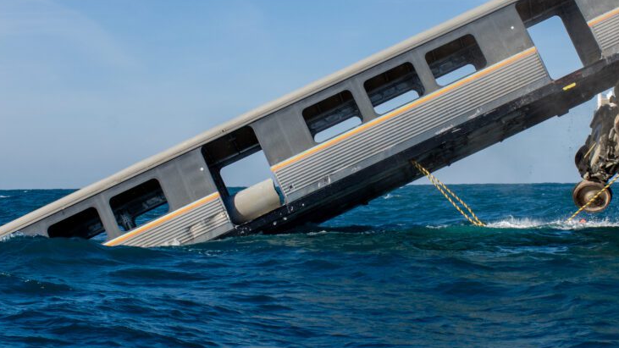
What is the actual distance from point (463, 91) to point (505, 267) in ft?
15.4

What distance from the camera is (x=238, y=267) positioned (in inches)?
663

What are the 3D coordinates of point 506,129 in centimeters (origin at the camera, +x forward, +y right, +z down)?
(2113, 453, -103)

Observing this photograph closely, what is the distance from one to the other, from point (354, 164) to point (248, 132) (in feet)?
9.49

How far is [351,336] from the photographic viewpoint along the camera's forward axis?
11.1m

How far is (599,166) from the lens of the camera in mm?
20793

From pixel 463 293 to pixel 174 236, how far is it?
28.4 ft

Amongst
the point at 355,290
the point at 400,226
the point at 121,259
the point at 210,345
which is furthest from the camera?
the point at 400,226

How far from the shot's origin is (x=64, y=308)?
1332 cm

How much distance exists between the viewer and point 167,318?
1256 cm

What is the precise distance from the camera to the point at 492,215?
32.1 m

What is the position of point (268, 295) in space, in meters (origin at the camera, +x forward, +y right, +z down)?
(14.09, -0.60, 1.82)

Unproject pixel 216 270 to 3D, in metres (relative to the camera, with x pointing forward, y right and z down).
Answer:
(16.73, -1.65, 1.72)

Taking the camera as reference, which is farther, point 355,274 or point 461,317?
point 355,274

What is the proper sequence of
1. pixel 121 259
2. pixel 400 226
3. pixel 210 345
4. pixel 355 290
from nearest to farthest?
1. pixel 210 345
2. pixel 355 290
3. pixel 121 259
4. pixel 400 226

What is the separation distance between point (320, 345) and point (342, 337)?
0.46 m

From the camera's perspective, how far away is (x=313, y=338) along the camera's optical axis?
11.1 meters

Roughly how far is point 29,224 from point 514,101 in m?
10.9

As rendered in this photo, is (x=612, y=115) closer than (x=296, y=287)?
No

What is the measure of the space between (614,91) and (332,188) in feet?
21.4

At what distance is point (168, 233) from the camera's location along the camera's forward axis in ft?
67.4

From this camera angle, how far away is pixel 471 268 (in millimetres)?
15751
